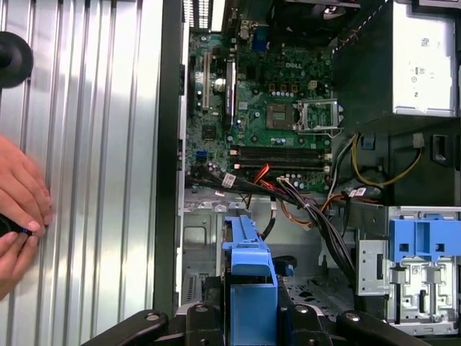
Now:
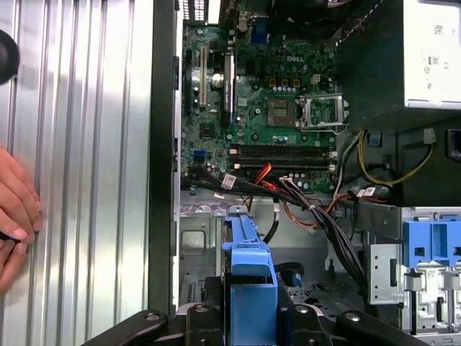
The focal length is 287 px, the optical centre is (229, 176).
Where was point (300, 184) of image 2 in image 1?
[296, 184]
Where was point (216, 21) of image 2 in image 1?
[219, 29]
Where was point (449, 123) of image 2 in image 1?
[437, 129]
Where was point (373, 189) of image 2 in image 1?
[364, 189]
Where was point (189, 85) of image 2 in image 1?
[193, 89]
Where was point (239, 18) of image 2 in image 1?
[241, 26]
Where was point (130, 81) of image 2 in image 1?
[137, 84]
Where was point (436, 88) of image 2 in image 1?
[422, 96]
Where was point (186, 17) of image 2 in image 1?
[191, 25]
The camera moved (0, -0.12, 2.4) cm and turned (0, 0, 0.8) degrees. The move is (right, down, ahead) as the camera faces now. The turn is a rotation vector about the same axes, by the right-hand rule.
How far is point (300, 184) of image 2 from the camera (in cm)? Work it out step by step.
In image 1: (296, 184)
Lens distortion: small
With the camera's turn undone = (296, 184) rotated by (0, 0, -0.8) degrees = (296, 183)
Parallax in x = 296 - 300 = -4 px, too small to triangulate
Estimated depth ≈ 42.1 cm
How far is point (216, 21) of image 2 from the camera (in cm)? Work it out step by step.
In image 1: (219, 29)
Lens distortion: small
With the camera's turn undone = (219, 29) rotated by (0, 0, -0.8) degrees = (217, 29)
Parallax in y = 29 - 21 = 8 px, too small to triangulate
Estimated depth ≈ 41.5 cm
